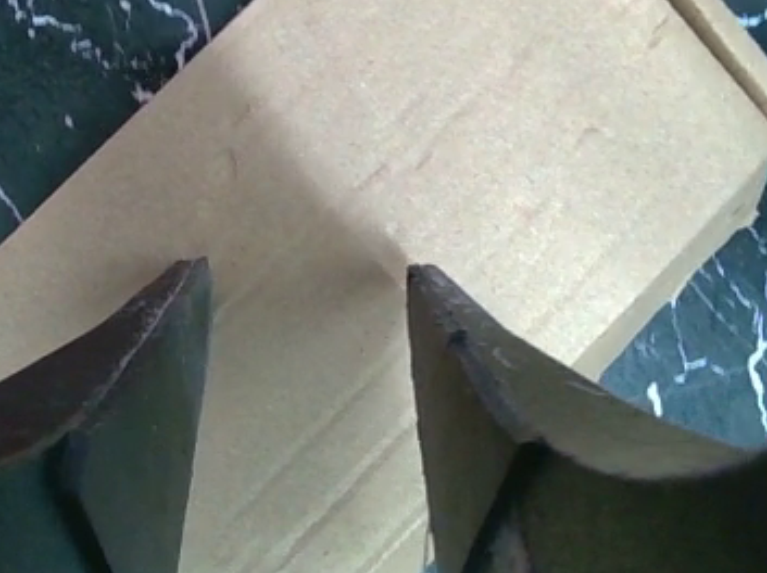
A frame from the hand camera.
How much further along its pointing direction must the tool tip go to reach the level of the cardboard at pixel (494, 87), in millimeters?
That'd be 33 millimeters.

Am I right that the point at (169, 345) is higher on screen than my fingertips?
No.

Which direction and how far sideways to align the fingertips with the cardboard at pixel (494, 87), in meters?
0.035 meters right or so.

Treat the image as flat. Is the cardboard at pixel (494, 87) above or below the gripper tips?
The cardboard at pixel (494, 87) appears above the gripper tips in the image.

